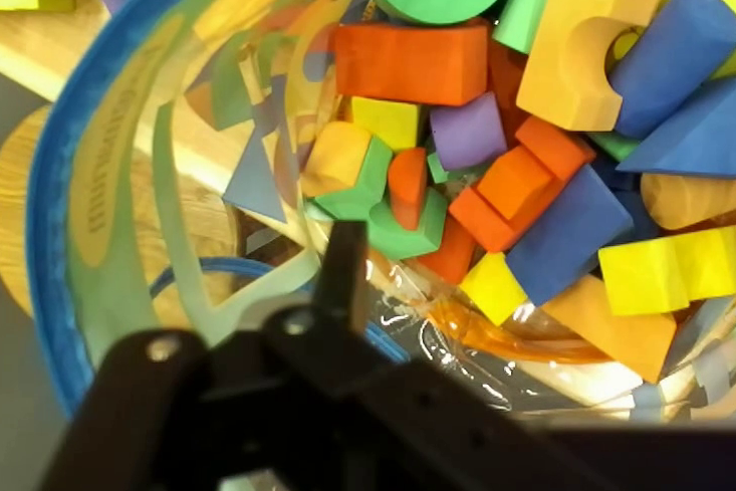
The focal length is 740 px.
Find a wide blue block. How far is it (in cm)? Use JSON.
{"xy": [584, 219], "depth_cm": 39.5}
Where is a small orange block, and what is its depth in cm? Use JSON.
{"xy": [402, 63], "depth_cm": 38.2}
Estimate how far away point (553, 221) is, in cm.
41.3
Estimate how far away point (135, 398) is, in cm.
9.5
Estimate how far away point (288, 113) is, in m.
0.391
